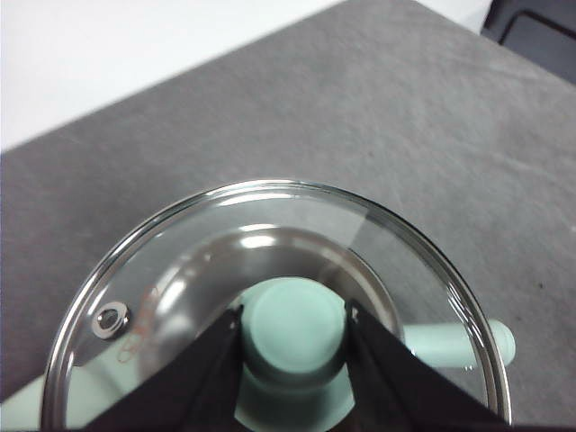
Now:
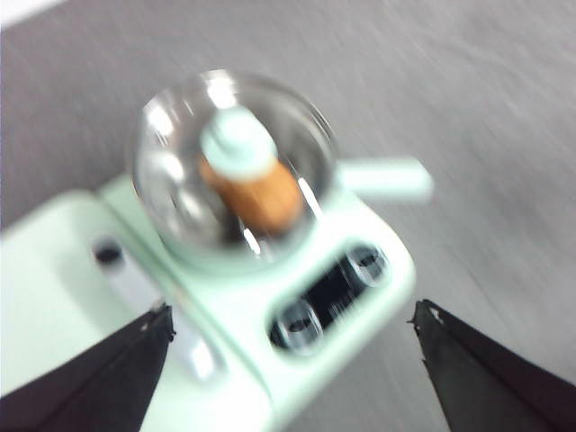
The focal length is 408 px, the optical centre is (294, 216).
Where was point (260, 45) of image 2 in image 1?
[287, 162]
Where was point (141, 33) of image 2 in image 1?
[162, 152]
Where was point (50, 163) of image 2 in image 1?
[47, 301]
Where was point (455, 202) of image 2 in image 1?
[525, 347]
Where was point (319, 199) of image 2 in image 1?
hidden
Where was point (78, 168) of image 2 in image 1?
hidden
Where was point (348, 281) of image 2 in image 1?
out of view
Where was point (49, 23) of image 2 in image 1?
[65, 142]
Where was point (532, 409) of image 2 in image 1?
on the gripper
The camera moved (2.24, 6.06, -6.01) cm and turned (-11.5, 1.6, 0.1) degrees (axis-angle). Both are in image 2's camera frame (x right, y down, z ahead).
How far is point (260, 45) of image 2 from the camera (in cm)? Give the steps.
Same point in image 1: (287, 162)
Lens distortion: small
Without the rotation = (287, 162) rotated by (11.5, -1.6, -0.1) degrees = (275, 75)
Parallax in y = 75 - 45 = 30 px
Pixels from centre = 75 - 216 = -141 px
Depth = (focal length * move down - pixels from centre * move ahead) / parallax = (408 * 6.06 - (-141) * (-6.01)) / 30 = (2472.48 - 847.41) / 30 = 1625.07 / 30 = 54.2 cm
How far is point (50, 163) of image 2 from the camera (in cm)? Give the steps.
Same point in image 1: (47, 301)
Lens distortion: small
Without the rotation = (47, 301) rotated by (11.5, -1.6, -0.1) degrees = (37, 219)
Parallax in y = 219 - 163 = 56 px
Pixels from centre = 219 - 216 = 3 px
Depth = (focal length * move down - pixels from centre * move ahead) / parallax = (408 * 6.06 - 3 * (-6.01)) / 56 = (2472.48 - (-18.03)) / 56 = 2490.51 / 56 = 44.5 cm
